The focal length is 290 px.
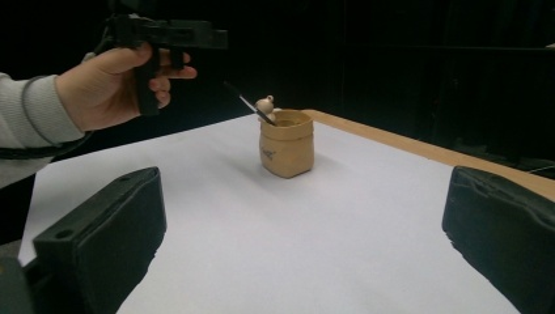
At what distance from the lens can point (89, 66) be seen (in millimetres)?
305

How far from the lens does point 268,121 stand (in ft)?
1.270

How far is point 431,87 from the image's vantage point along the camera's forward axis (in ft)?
4.666

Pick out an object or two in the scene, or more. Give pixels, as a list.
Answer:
- brush (249,102)

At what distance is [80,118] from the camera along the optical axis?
326 millimetres

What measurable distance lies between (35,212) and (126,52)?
23.6 cm

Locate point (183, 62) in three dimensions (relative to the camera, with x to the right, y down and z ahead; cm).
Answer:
(-12.7, -12.9, 38.7)

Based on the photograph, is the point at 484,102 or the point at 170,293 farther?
the point at 484,102

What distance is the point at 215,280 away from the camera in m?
0.245

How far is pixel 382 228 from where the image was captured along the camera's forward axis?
0.294 m

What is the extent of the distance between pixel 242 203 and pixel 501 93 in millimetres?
2001

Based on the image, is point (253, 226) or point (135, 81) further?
point (135, 81)

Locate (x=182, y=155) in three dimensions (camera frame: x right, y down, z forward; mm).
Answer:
(-162, -3, 488)

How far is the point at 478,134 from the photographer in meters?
1.877

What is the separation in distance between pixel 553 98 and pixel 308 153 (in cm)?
188.6

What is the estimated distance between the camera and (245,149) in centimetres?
49.9

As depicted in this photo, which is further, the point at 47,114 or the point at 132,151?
the point at 132,151

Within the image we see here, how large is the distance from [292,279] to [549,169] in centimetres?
202.6
